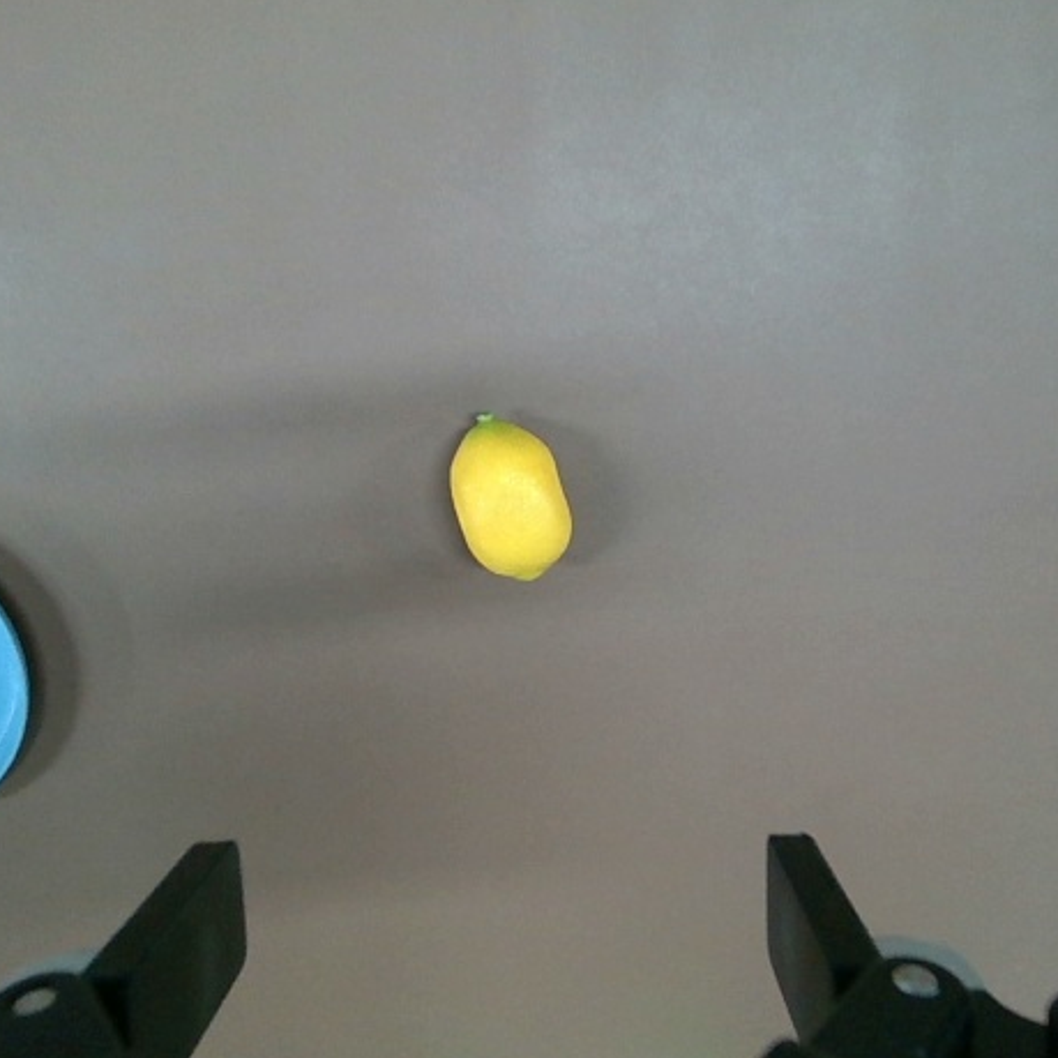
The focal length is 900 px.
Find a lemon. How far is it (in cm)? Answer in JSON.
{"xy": [510, 503], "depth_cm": 46.3}
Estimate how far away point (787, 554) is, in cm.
52.9
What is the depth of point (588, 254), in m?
0.49
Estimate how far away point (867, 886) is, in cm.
58.7
